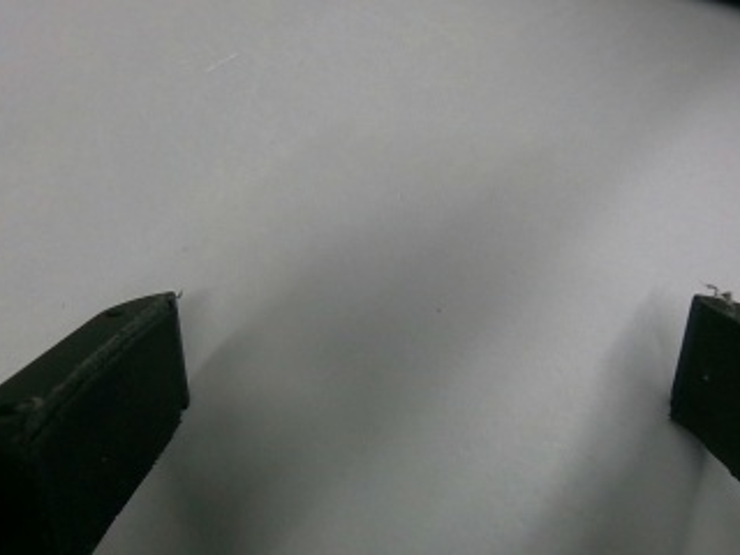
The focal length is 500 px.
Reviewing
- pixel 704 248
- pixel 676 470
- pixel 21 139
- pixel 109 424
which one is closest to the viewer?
pixel 109 424

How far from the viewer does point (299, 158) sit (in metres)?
0.130

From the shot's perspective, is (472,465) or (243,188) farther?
(243,188)

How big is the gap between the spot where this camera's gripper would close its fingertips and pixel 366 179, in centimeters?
3.8

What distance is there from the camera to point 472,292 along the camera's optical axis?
113 mm

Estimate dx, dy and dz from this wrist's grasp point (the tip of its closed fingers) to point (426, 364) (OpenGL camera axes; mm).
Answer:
(-1, -11, 7)

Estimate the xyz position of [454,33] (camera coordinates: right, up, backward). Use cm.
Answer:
(2.5, 7.2, -14.8)

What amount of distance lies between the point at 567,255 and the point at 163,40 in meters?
0.130

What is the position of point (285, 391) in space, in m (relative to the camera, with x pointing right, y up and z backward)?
(-0.017, -0.024, -0.105)

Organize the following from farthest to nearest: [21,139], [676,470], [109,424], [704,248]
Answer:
[21,139] > [704,248] > [676,470] > [109,424]

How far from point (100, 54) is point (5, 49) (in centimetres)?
2.8

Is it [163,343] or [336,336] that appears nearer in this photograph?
[163,343]

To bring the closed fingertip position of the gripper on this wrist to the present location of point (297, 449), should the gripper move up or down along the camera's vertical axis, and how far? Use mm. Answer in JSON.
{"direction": "down", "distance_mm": 27}

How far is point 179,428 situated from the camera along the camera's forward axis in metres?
0.100

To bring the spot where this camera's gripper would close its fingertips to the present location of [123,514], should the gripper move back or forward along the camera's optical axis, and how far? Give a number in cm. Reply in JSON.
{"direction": "back", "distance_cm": 2.9}

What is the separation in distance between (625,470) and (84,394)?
9.4 centimetres

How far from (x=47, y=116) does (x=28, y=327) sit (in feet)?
0.203

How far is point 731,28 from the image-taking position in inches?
5.71

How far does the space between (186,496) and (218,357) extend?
0.028m

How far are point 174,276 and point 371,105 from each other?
6.8 centimetres

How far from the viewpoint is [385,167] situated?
128 millimetres

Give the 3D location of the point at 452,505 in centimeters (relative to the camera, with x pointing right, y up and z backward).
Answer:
(1.6, -4.3, -9.5)

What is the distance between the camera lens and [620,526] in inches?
3.62

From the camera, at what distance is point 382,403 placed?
10.3 cm

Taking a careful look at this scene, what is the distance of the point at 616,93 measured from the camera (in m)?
0.136

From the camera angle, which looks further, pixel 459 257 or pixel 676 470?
pixel 459 257

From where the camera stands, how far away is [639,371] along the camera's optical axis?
104 mm
